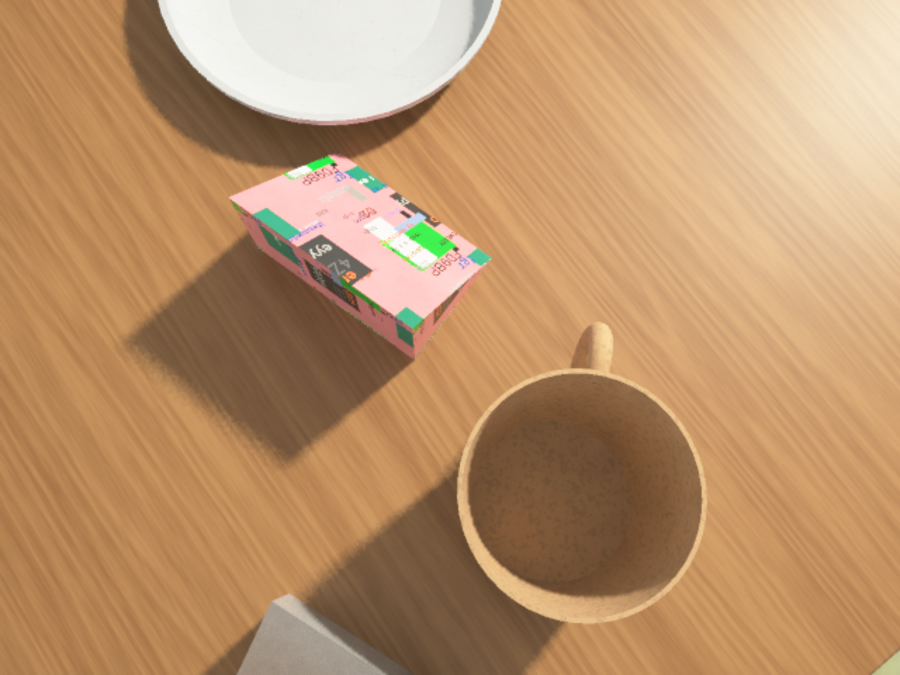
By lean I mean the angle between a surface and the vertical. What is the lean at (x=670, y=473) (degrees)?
6
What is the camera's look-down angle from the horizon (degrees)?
76
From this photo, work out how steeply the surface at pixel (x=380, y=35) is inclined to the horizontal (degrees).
0
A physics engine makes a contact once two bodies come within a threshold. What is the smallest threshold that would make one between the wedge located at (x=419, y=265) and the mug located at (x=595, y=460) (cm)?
4.7
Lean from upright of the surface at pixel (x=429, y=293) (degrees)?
46
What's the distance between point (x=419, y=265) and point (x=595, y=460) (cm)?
12.3
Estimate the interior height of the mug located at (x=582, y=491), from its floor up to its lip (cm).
7.7
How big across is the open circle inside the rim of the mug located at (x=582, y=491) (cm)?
8.9
